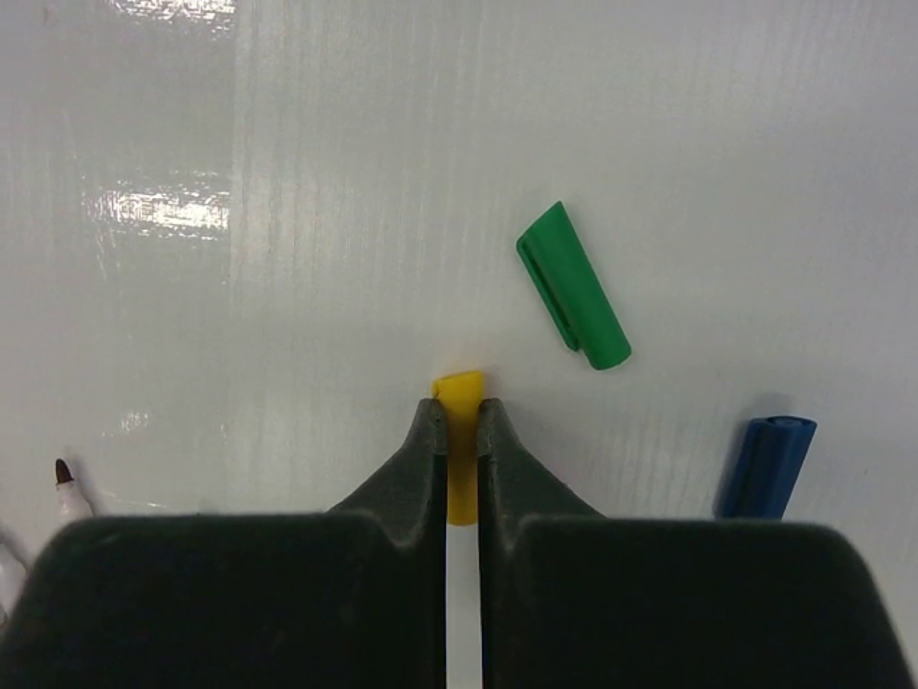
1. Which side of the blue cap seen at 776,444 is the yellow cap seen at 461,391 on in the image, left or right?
left
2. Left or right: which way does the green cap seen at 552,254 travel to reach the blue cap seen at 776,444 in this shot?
right
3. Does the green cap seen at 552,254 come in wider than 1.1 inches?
nope
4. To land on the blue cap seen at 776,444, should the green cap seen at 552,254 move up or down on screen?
down
